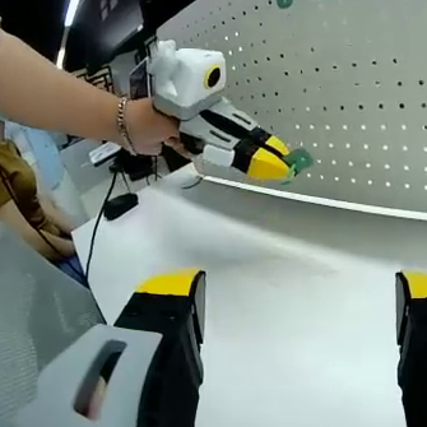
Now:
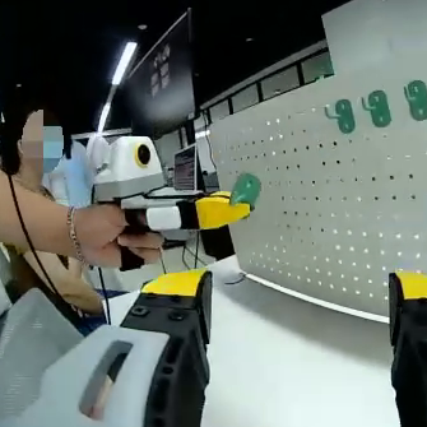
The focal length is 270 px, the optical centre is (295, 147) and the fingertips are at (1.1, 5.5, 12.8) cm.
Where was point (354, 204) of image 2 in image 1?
[296, 82]
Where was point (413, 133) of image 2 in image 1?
[350, 3]
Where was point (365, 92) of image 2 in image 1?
out of view
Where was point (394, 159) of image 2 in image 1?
[332, 30]
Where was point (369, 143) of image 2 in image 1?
[306, 16]
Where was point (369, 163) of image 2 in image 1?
[307, 36]
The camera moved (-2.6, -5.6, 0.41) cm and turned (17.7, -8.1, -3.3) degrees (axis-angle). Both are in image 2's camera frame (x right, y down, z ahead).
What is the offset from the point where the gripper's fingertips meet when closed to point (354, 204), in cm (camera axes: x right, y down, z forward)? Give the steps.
Same point in image 1: (296, 82)
Lens distortion: too large to triangulate
Depth by eye ≈ 35.7 cm
Right of the camera ≈ 8.1 cm
Down from the camera ≈ 7.8 cm
From the fingertips = (right, down, depth) - fingertips = (8.1, 7.8, 35.7) - (1.1, 5.5, 12.8) = (7.0, 2.3, 22.9) cm
Between the fingers? no
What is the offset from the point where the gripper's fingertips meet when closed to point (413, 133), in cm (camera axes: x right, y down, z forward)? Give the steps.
Same point in image 1: (350, 3)
Lens distortion: too large to triangulate
Depth by eye ≈ 28.8 cm
Right of the camera ≈ 13.5 cm
Down from the camera ≈ -1.6 cm
From the fingertips = (right, down, depth) - fingertips = (13.5, -1.6, 28.8) - (1.1, 5.5, 12.8) = (12.4, -7.1, 16.0) cm
Between the fingers? no
